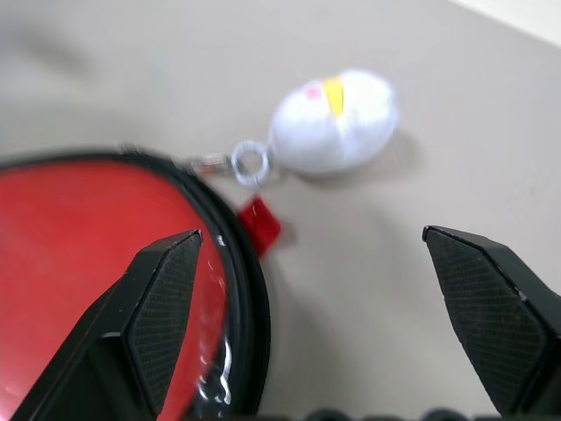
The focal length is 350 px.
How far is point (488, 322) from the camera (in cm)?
7.3
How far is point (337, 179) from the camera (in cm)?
18.2
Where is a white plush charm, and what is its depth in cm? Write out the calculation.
Pixel: (331, 124)
Endpoints: (269, 144), (395, 105)
Span in the image = √((395 - 269)² + (144 - 105)²) = 132 px
Physical span ≈ 6.4 cm
Distance = focal length · physical span / span in the image = 350 · 6.4 / 132 = 17.0 cm
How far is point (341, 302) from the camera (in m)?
0.145
